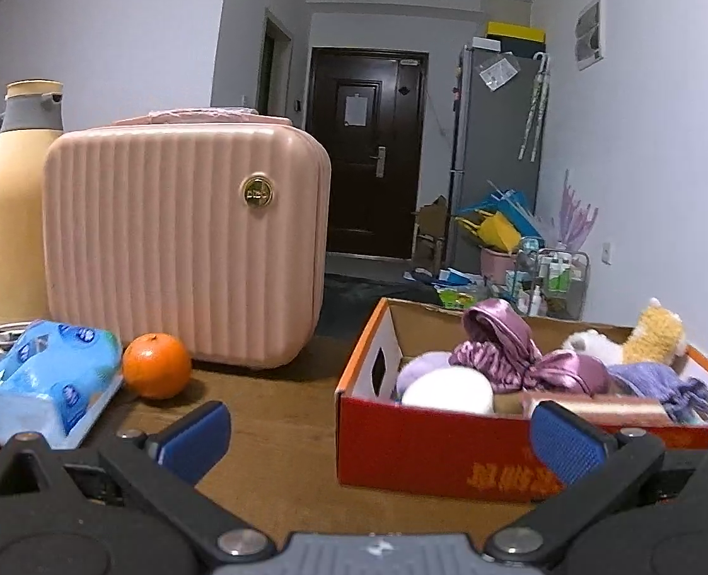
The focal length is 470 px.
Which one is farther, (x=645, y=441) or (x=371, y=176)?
(x=371, y=176)

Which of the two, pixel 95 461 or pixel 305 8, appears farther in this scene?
pixel 305 8

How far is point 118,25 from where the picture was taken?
2361 millimetres

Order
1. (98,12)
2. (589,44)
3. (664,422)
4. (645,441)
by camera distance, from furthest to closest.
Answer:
1. (98,12)
2. (589,44)
3. (664,422)
4. (645,441)

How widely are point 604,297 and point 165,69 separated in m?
2.595

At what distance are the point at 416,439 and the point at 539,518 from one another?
0.717 feet

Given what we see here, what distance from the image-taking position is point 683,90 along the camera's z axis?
1079 millimetres

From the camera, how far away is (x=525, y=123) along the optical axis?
2.711 metres

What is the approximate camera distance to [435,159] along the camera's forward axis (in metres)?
4.495

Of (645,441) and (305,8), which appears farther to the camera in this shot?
(305,8)

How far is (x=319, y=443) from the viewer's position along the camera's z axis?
0.345m

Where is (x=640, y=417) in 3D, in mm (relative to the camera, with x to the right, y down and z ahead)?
(183, 84, 255)

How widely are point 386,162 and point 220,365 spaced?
433.3 centimetres

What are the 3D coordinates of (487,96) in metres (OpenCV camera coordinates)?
(0.823, -1.197, 2.698)

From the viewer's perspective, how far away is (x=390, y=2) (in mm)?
3899

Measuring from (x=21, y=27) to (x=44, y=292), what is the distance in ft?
11.183

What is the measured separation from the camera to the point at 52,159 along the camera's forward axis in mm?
400

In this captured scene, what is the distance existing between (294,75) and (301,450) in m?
4.260

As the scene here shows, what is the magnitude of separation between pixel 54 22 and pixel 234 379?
132.41 inches

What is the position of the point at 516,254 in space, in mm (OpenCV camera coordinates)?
(825, -170, 2297)

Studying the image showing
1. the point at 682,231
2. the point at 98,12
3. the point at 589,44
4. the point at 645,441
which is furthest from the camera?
the point at 98,12

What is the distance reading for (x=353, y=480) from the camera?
0.965 feet

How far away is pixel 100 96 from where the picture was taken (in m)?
2.484
